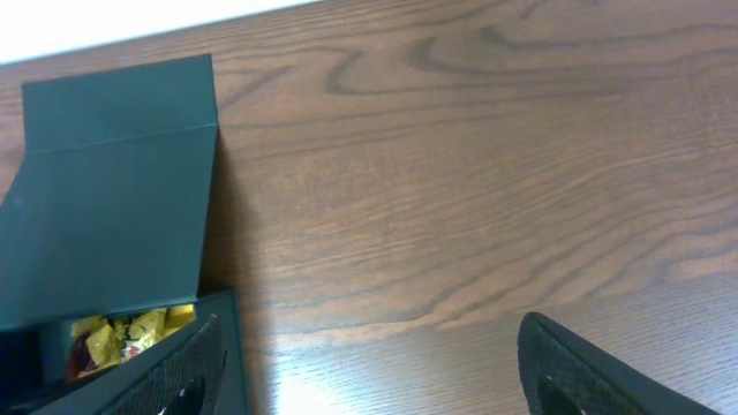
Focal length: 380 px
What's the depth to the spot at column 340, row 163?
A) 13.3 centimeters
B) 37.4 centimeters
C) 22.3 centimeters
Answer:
B)
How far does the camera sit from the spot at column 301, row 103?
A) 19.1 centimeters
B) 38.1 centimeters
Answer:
B)
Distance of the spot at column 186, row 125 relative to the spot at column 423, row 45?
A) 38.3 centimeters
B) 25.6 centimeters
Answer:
B)
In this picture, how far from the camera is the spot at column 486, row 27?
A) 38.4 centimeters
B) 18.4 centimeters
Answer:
A)
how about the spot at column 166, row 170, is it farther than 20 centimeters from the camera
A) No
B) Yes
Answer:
B)
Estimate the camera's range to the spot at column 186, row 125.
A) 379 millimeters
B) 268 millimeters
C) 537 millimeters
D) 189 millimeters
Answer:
A)
